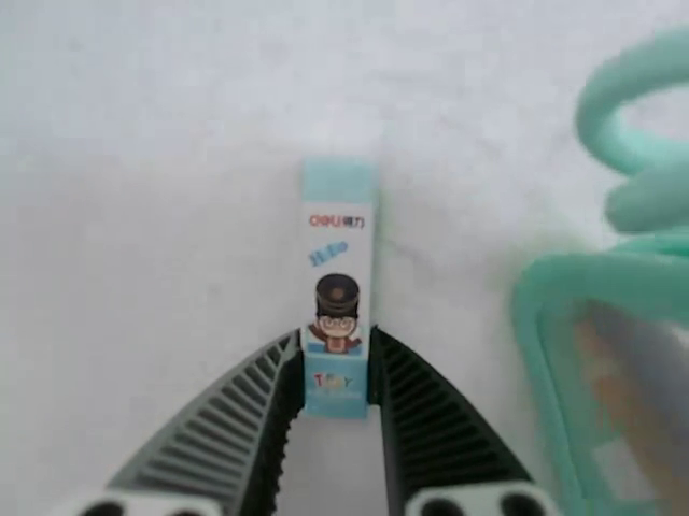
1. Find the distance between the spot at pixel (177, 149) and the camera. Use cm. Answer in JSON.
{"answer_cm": 15.2}
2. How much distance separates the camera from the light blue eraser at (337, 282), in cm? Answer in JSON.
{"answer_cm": 12.4}
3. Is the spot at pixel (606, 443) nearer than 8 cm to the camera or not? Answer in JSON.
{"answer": false}
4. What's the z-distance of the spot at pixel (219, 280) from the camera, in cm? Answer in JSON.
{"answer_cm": 15.8}
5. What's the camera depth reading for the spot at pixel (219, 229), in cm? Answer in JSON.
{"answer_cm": 15.5}
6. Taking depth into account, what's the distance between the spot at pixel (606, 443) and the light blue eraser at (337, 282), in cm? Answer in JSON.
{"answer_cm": 9.5}
